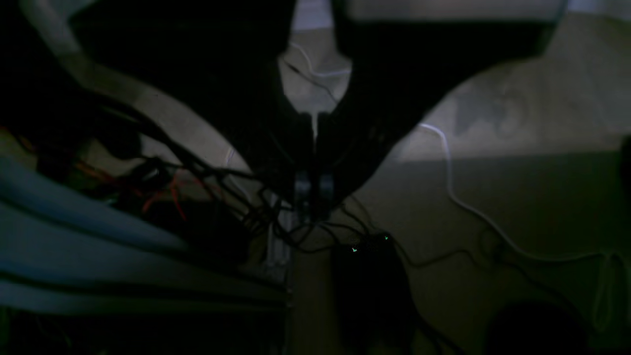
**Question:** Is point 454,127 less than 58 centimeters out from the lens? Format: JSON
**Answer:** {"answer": true}

